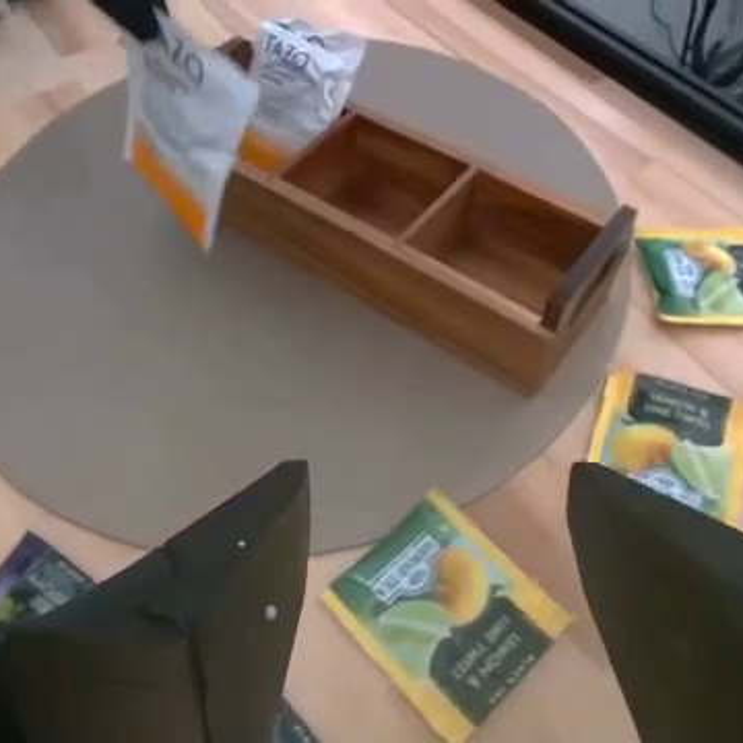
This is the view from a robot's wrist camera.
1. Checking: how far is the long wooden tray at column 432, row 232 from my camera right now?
Maybe 32.5 cm.
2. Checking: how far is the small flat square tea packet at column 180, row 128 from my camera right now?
Maybe 25.9 cm.
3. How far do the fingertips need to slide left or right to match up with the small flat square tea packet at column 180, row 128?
It comes to 9.0 cm to the left.
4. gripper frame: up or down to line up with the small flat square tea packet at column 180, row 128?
It's up.
